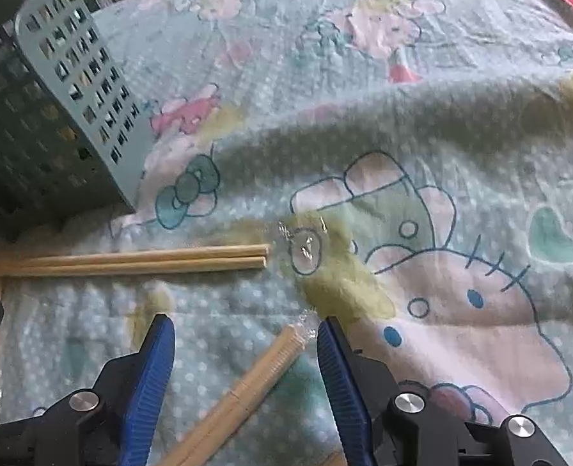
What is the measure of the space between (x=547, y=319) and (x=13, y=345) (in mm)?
244

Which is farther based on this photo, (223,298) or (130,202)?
(130,202)

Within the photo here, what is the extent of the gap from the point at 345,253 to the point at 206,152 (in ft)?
0.30

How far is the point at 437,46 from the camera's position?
22.1 cm

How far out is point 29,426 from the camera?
6.6cm

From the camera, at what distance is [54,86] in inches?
5.65

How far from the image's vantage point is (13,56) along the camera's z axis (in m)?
0.13

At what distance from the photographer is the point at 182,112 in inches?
9.69

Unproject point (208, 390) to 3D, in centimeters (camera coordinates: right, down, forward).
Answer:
(-2.7, 5.8, 13.3)

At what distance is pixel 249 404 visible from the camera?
12.6cm

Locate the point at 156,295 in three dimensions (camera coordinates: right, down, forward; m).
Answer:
(-0.056, 0.028, 0.165)

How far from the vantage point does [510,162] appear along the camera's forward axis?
159 millimetres

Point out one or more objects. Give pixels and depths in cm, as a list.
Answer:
- basket (25, 130): 15.9 cm
- cloth (505, 130): 16.3 cm

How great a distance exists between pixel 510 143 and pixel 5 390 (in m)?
0.28

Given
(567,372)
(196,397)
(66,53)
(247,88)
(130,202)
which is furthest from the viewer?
(247,88)

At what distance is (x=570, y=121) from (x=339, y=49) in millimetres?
155

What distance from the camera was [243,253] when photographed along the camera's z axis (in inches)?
6.47

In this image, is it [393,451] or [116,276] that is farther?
[116,276]
